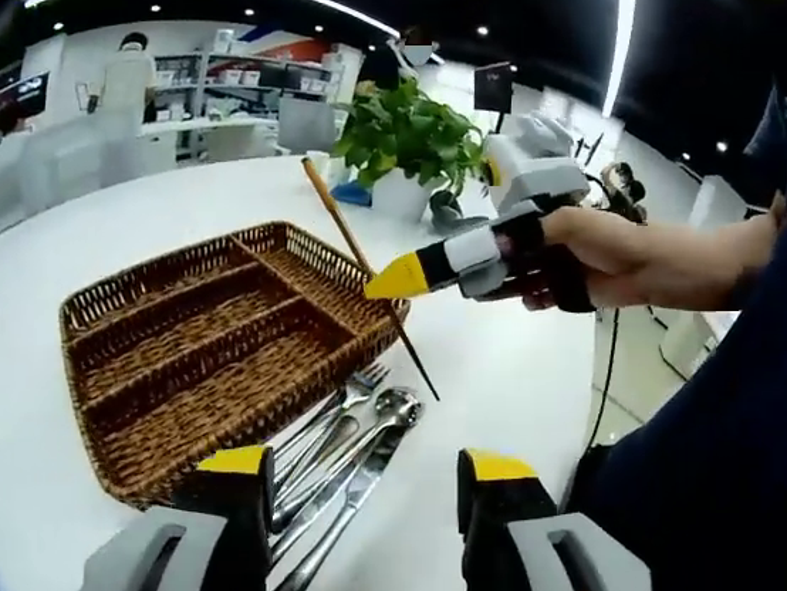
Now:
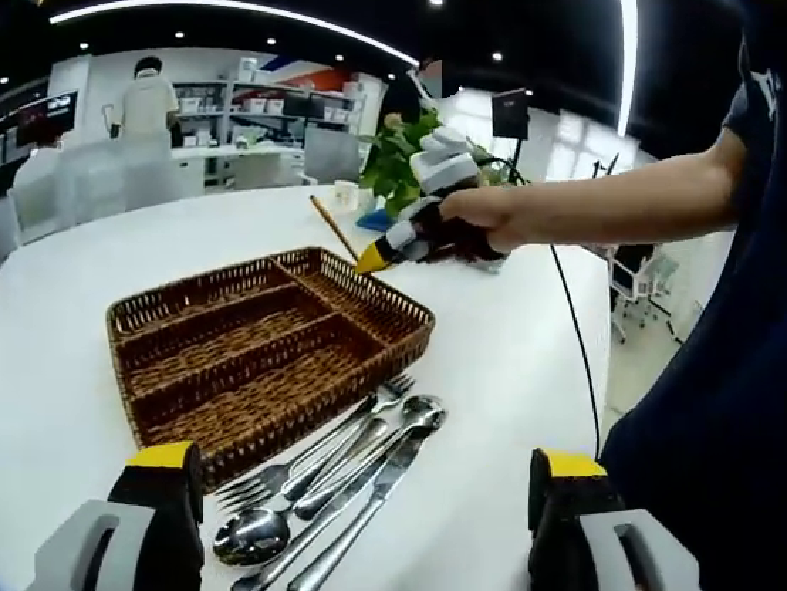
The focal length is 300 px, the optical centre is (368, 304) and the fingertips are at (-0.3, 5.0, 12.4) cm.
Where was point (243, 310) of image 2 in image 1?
[201, 295]
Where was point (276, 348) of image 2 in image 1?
[234, 340]
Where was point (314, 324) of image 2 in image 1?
[276, 310]
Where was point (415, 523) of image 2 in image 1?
[391, 533]
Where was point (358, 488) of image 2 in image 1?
[329, 496]
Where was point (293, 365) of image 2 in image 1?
[254, 357]
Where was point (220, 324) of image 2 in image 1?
[176, 313]
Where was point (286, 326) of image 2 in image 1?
[247, 311]
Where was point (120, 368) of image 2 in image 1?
[71, 372]
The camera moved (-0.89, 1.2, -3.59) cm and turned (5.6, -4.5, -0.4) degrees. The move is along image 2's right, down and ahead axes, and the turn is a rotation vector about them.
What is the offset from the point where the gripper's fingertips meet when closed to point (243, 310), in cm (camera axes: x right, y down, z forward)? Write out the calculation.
Match in image 1: (201, 295)
Lens distortion: too large to triangulate
Estimated depth ≈ 34.2 cm
Right of the camera ≈ -15.2 cm
Down from the camera ≈ 0.7 cm
Offset = (right, down, depth) - fingertips = (-15.2, 0.7, 34.2) - (-0.3, 5.0, 12.4) = (-14.9, -4.3, 21.8) cm
Between the fingers? no
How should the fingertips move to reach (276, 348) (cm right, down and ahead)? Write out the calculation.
Match in image 1: (234, 340)
Lens distortion: small
Corrected for the turn = (234, 340) rotated by (-5.6, 4.5, 0.4) degrees = (259, 368)
Disparity in y = 368 - 348 = 20 px
Pixels from centre = 368 - 304 = 64 px
Depth = (focal length × move down - pixels from centre × move ahead) / disparity = (300 × 1.2 - 64 × (-3.59)) / 20 = (360 - (-229.76)) / 20 = 589.76 / 20 = 29.5 cm
Right of the camera ≈ -9.5 cm
Down from the camera ≈ 4.5 cm
Offset = (right, down, depth) - fingertips = (-9.5, 4.5, 29.5) - (-0.3, 5.0, 12.4) = (-9.2, -0.5, 17.1) cm
Between the fingers? no
